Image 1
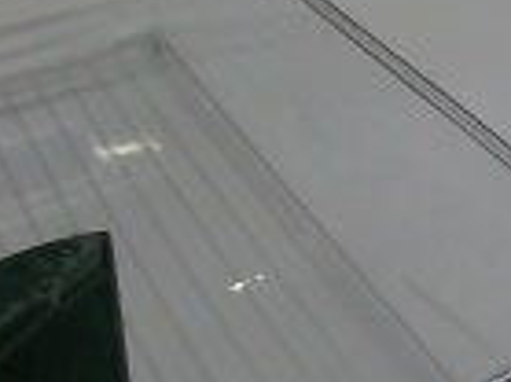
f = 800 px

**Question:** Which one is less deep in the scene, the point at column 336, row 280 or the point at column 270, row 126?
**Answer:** The point at column 336, row 280 is closer to the camera.

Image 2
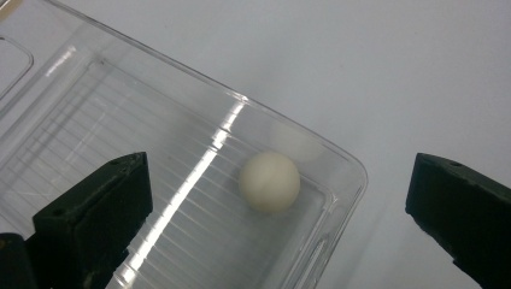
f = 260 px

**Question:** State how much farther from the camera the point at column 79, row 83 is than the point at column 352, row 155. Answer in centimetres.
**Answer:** 4.4 centimeters farther.

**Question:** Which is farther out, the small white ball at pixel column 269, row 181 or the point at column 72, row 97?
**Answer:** The point at column 72, row 97 is the farther one.

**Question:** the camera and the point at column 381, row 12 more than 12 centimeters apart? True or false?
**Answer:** True

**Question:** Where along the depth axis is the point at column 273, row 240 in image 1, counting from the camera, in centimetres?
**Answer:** Its depth is about 25.2 centimeters.

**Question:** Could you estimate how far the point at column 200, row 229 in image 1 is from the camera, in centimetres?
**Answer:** 26.0 centimeters.

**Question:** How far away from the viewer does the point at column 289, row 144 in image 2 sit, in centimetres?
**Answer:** I'd say 21.4 centimeters.

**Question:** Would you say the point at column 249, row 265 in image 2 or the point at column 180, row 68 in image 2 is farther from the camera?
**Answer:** The point at column 180, row 68 in image 2 is more distant.

